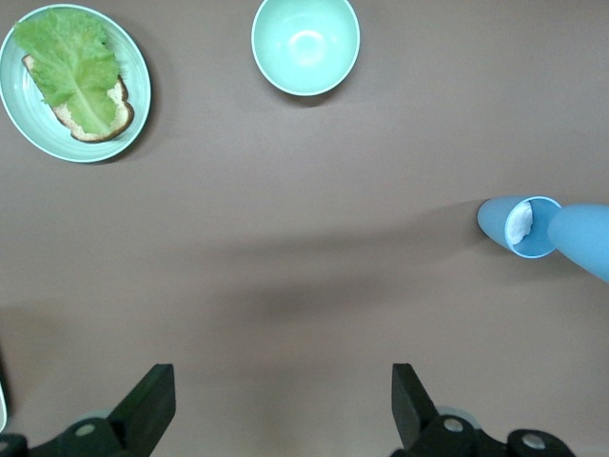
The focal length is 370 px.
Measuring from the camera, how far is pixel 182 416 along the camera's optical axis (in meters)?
0.604

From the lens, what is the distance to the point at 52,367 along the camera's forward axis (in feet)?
1.913

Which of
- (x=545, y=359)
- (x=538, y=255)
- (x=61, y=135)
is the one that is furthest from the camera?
(x=545, y=359)

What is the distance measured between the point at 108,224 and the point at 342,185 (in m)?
0.347

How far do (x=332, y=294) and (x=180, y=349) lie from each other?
10.09 inches

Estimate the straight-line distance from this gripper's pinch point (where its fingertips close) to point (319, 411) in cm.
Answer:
50.1

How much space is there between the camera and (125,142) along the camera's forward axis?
0.503 m

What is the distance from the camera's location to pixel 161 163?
20.66 inches

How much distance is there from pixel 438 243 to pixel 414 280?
0.219ft

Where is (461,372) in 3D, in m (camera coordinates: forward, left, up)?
(0.596, -0.251, -0.228)

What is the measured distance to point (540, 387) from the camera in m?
0.604

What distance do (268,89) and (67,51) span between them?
0.261m

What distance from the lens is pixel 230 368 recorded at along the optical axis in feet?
1.931

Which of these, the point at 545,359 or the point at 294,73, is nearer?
the point at 294,73

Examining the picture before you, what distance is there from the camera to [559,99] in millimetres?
516

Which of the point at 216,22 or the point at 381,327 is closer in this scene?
the point at 216,22

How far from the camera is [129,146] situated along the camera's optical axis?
0.519 m

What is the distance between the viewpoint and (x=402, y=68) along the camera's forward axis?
0.505 meters

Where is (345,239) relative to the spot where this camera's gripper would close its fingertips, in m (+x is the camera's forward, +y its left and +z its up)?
(0.386, -0.067, 0.052)

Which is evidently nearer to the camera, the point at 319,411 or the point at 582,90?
the point at 582,90

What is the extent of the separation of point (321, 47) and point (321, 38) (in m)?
0.011

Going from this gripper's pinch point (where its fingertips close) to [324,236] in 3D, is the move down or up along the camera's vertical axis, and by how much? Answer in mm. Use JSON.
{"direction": "up", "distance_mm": 56}

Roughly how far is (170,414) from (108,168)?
0.473 meters

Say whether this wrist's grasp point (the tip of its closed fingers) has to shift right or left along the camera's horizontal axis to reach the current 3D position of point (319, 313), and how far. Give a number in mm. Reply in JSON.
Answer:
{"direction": "right", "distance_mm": 29}

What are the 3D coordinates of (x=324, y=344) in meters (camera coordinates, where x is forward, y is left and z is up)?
(0.583, -0.026, -0.176)

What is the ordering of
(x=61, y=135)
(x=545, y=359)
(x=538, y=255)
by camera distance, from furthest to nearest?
(x=545, y=359)
(x=61, y=135)
(x=538, y=255)

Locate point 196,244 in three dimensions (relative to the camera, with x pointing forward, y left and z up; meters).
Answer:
(0.548, 0.165, -0.017)
